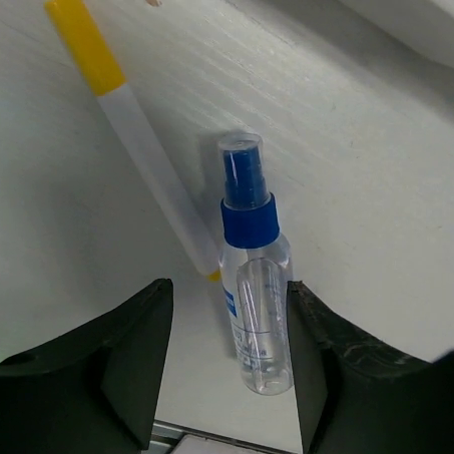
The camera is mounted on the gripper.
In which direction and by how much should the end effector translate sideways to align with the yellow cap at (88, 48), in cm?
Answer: left 4.6
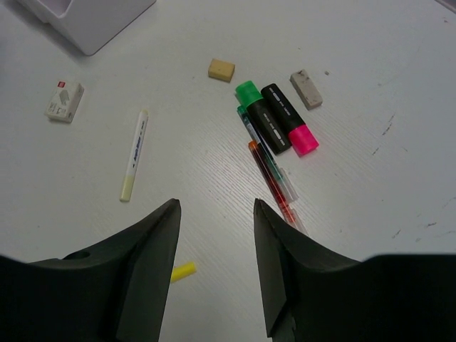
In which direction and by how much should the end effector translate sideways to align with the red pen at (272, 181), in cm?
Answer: right 5.9
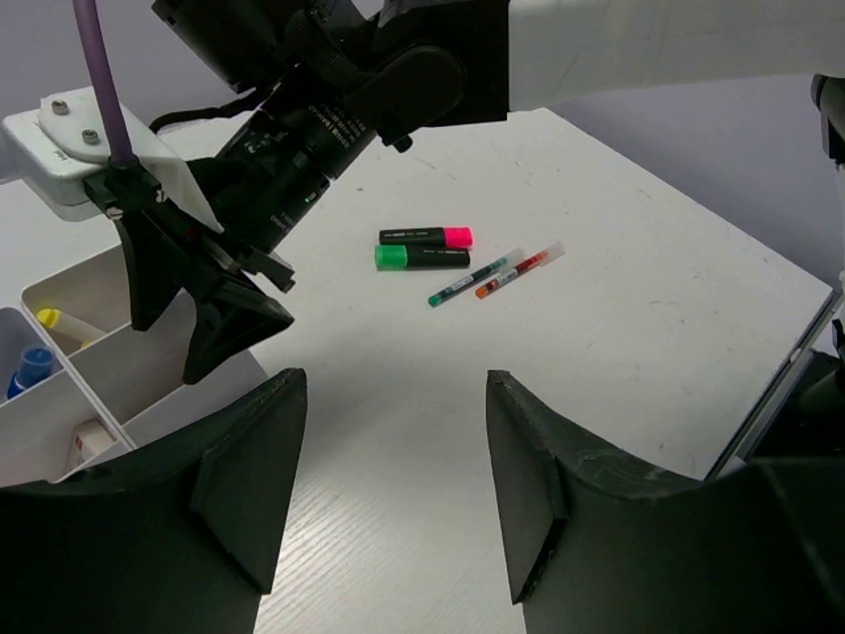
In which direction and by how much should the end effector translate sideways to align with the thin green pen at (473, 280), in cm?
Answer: right 6.9
